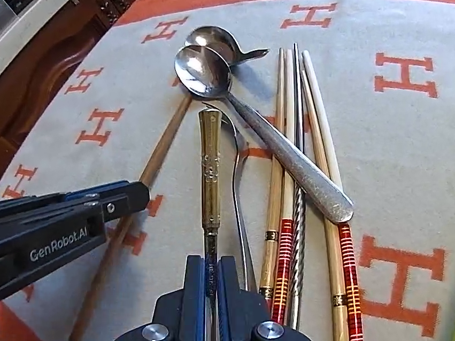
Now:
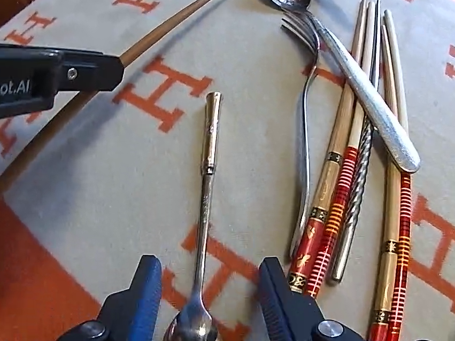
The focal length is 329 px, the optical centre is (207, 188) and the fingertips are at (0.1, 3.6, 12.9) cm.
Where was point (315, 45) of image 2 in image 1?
[239, 127]
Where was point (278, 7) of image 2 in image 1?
[202, 99]
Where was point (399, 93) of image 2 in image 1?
[326, 140]
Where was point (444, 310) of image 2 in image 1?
[414, 338]
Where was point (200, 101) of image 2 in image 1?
[156, 219]
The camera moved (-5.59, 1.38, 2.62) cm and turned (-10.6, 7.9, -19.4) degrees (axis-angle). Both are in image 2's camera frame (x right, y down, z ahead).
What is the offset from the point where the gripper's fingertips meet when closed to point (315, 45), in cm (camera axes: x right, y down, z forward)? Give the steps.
Same point in image 1: (239, 127)
Lens distortion: too large to triangulate
Estimated depth ≈ 18.7 cm
Right of the camera ≈ 6.9 cm
Down from the camera ≈ -9.1 cm
From the fingertips = (right, down, depth) - fingertips = (6.9, -9.1, 18.7) - (0.1, 3.6, 12.9) = (6.8, -12.7, 5.8) cm
Is that point where the fingertips would close? no
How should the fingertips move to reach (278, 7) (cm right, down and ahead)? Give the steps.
Same point in image 1: (202, 99)
Lens distortion: too large to triangulate
Estimated depth ≈ 21.4 cm
Right of the camera ≈ 5.3 cm
Down from the camera ≈ -13.5 cm
From the fingertips = (right, down, depth) - fingertips = (5.3, -13.5, 21.4) - (0.1, 3.6, 12.9) = (5.2, -17.1, 8.5) cm
Is that point where the fingertips would close? no
